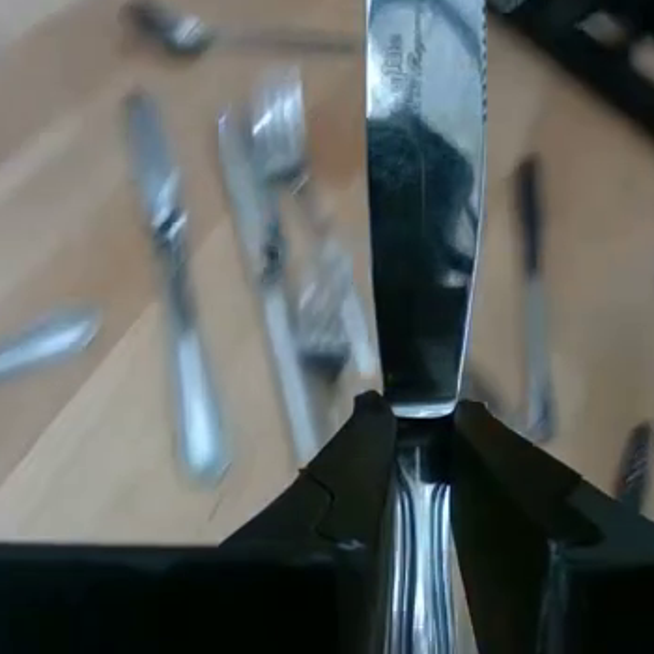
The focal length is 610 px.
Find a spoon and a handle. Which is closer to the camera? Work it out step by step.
Spoon: at (161, 23), depth ≈ 36.6 cm
Handle: at (202, 447), depth ≈ 25.4 cm
Comparison: 25.4 < 36.6
Closer to the camera: handle
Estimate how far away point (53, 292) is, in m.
0.26
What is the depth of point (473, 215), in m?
0.09
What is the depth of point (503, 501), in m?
0.07
